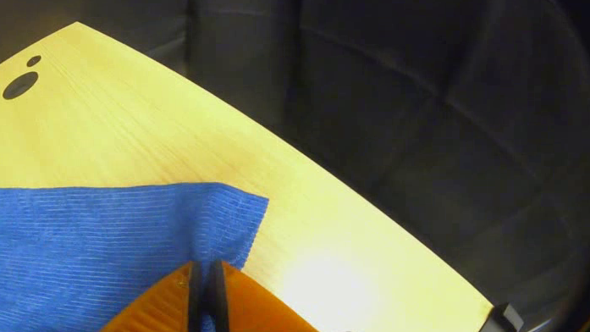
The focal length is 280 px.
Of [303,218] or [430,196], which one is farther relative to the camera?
[430,196]

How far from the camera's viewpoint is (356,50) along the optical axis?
0.495m

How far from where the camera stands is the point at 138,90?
0.706ft

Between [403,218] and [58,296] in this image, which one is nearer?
[58,296]

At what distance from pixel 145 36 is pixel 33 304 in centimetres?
60.0

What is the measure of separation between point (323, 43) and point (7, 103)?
0.571 m

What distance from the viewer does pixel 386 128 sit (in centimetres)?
57.6

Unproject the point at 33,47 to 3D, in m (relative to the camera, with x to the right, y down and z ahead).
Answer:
(-0.393, -0.232, 0.237)

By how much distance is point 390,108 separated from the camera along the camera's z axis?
54.1 cm

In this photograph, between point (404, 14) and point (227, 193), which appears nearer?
point (227, 193)

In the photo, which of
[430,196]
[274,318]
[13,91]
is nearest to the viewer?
[274,318]

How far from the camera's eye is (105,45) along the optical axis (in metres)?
0.255

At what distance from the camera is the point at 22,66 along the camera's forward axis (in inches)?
8.17

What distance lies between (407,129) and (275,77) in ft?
1.141

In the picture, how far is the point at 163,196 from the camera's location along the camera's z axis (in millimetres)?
160

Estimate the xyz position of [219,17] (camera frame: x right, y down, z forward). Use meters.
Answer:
(-0.137, -0.372, 0.496)

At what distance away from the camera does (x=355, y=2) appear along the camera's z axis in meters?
0.422

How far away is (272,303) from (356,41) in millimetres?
530

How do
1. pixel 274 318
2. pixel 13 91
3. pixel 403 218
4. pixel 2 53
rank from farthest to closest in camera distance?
1. pixel 403 218
2. pixel 2 53
3. pixel 13 91
4. pixel 274 318

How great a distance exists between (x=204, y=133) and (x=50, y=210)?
0.451ft

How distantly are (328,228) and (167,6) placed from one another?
0.590m

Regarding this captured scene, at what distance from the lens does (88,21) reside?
318 millimetres

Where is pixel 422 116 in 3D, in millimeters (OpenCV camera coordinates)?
(274, -109, 508)
